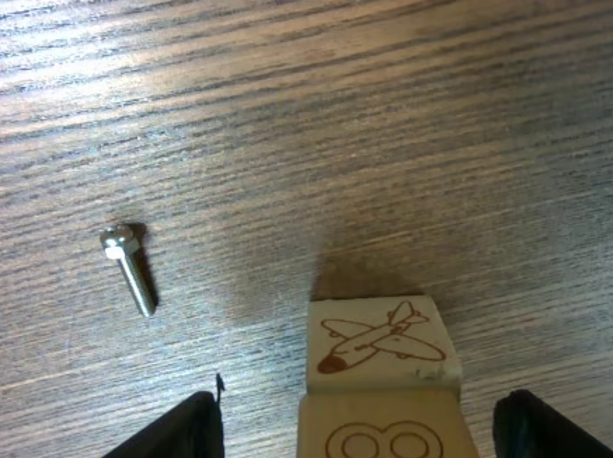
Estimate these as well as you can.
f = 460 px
<question>How much further along its pointing direction must the tool tip go to reach the level of the small metal pin at (121,245)?</question>
<answer>0.017 metres</answer>
<question>The gripper should point straight at the small metal pin at (121,245). How far must it move in each in-plane direction?</question>
<answer>left by 0.052 metres, up by 0.031 metres</answer>
<question>Looking at this frame, how far are the fingertips from the block at (386,448)?</question>
<answer>0.022 metres</answer>
